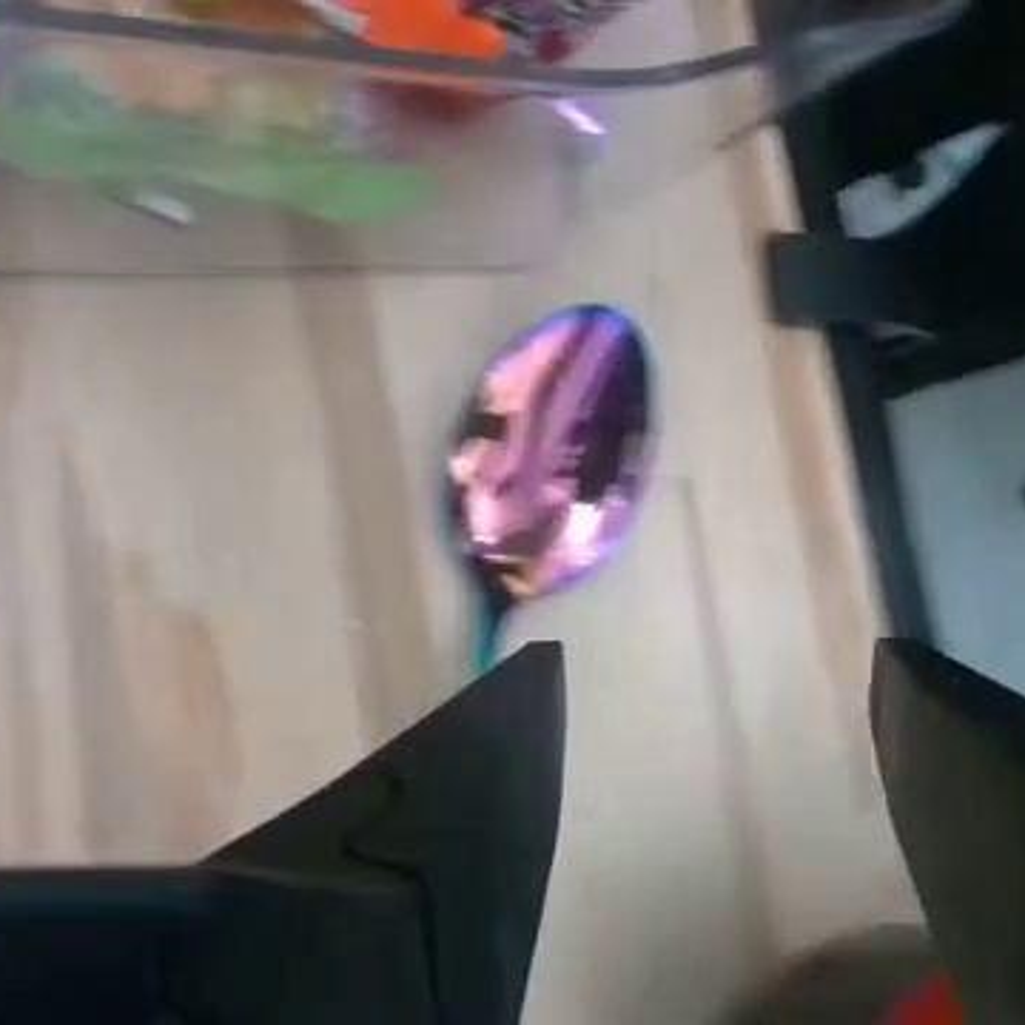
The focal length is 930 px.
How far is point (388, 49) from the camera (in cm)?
19.9
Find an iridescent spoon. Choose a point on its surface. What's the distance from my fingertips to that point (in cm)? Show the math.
Where the fingertips would meet: at (734, 682), depth ≈ 11.0 cm
Iridescent spoon: at (550, 454), depth ≈ 19.4 cm
Ahead = object depth − fingertip depth = 19.4 − 11.0 = 8.4 cm
Right of the fingertips ≈ -3.1 cm
Down from the fingertips ≈ -3.3 cm
Straight-line distance = √(ahead² + right² + down²) = √(8.4² + (-3.1)² + (-3.3)²) = 9.5 cm
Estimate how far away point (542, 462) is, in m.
0.194
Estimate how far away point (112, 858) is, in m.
0.153
